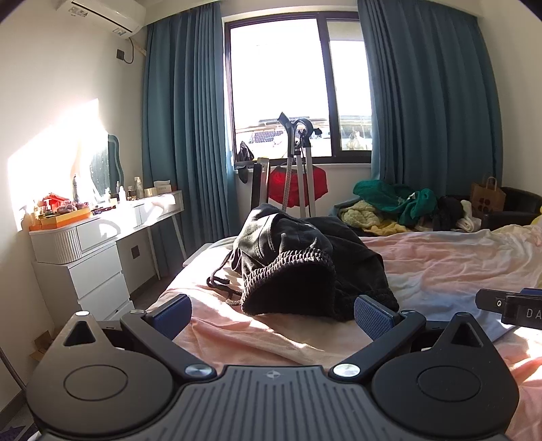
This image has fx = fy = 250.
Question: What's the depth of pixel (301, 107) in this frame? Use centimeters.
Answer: 194.8 centimeters.

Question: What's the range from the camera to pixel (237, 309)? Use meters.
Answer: 0.482 meters.

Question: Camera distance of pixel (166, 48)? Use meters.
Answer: 1.699 meters.

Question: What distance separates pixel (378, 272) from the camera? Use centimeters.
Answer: 51.4 centimeters.

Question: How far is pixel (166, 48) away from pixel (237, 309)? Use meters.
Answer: 2.429 meters.

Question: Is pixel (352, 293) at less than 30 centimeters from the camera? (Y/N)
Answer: N.

